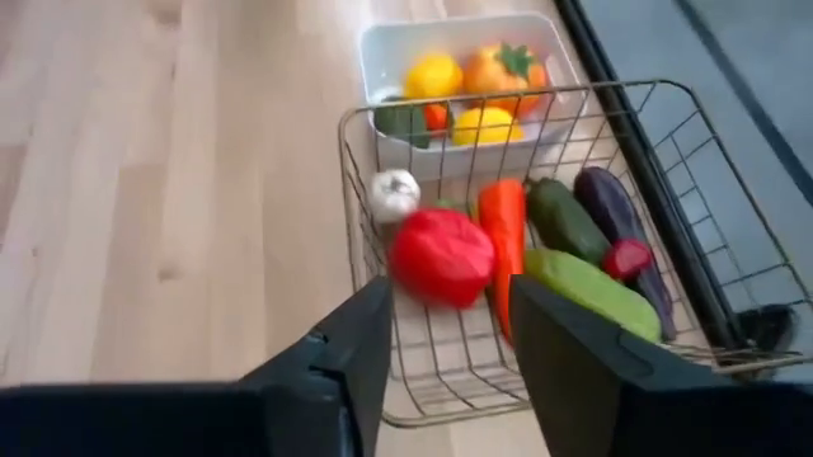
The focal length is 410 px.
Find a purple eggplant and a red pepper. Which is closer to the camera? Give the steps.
Purple eggplant: pixel (600, 192), depth ≈ 37.7 cm
Red pepper: pixel (441, 254), depth ≈ 31.1 cm
Compare the depths: 31.1 < 37.7
Answer: red pepper
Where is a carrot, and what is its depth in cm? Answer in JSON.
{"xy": [501, 202], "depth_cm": 35.6}
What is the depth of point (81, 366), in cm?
33.9
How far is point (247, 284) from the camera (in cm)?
37.1
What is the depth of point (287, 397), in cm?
4.6
